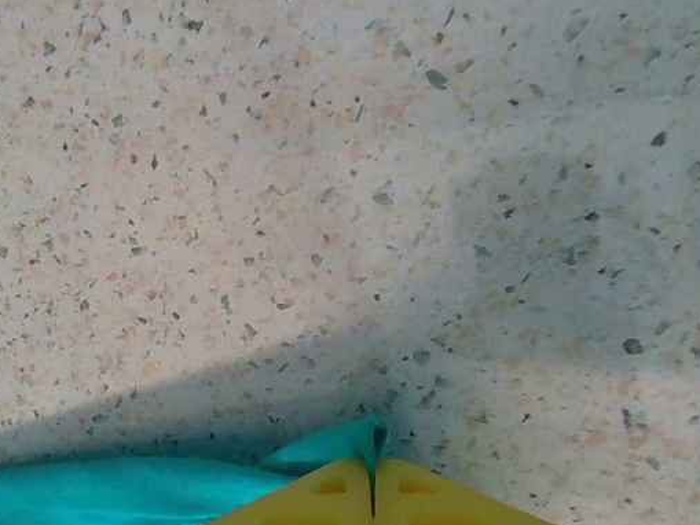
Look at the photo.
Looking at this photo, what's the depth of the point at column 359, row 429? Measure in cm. 11.2 centimeters
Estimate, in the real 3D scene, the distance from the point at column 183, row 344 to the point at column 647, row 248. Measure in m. 0.105 meters
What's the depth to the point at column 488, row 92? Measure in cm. 10.7 centimeters
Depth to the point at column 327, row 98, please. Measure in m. 0.117 meters
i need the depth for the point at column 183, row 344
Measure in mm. 133 millimeters
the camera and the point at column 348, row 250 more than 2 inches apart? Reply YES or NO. YES
